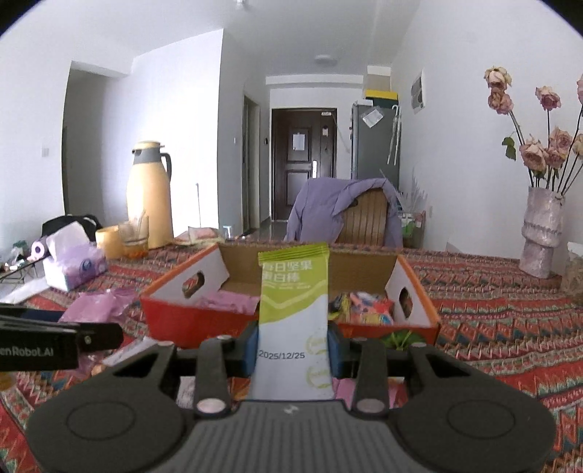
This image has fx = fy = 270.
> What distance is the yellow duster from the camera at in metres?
yellow duster not found
